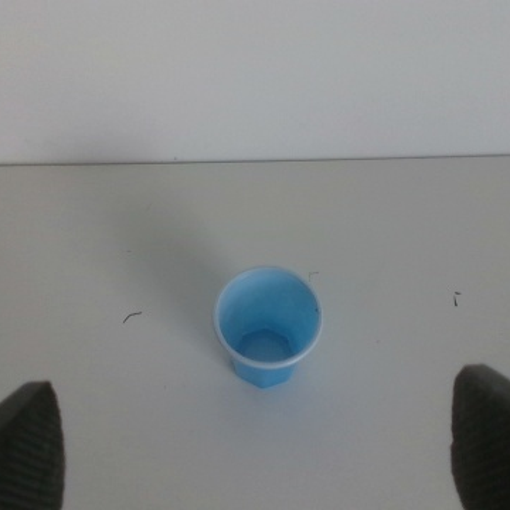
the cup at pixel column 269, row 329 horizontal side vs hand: right
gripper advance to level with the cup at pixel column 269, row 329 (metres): 0.330
